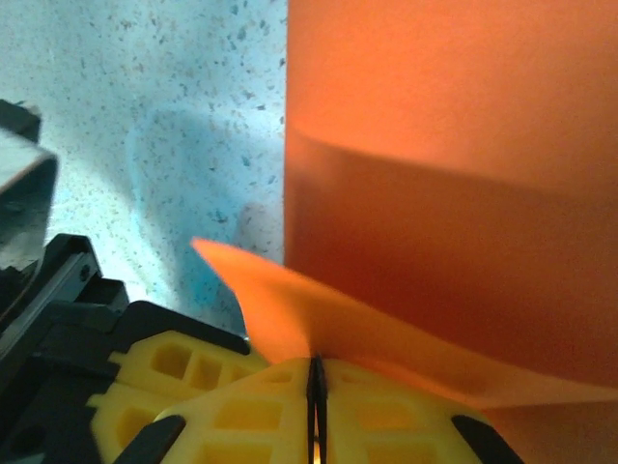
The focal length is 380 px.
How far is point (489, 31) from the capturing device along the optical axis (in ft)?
0.202

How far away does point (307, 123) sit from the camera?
9.4 cm

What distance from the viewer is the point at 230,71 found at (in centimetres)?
11.1

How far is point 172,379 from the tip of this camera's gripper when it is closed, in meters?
0.041

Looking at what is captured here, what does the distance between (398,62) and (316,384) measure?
6.7 centimetres

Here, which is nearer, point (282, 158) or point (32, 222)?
point (32, 222)

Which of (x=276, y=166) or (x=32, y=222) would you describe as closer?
(x=32, y=222)

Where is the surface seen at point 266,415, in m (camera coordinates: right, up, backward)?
(-0.008, -0.033, -0.070)

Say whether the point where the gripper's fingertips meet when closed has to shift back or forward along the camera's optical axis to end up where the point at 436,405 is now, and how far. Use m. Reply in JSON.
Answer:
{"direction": "back", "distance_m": 0.028}

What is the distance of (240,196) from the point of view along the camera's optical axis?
0.121 metres

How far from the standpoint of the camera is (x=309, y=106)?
9.3cm

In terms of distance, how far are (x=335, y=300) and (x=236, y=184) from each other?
2.27 inches

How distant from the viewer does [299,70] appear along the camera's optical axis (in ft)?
0.303

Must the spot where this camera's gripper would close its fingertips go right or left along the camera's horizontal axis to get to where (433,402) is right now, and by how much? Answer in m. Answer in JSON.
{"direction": "right", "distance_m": 0.020}

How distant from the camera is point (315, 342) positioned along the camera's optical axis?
0.091m

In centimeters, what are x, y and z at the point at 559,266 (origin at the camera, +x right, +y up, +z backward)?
(4.1, -0.5, -6.2)

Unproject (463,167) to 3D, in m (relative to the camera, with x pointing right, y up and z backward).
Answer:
(0.028, 0.013, -0.070)

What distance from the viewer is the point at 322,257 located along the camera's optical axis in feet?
0.332

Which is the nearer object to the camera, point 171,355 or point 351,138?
point 351,138

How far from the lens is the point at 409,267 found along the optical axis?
3.25 inches

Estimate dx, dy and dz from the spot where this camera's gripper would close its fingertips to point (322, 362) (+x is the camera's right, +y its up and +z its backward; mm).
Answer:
(1, 6, 9)

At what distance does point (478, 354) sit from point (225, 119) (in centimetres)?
9.6

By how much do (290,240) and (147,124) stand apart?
3.67 inches

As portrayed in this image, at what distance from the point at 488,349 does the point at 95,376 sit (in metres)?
0.094
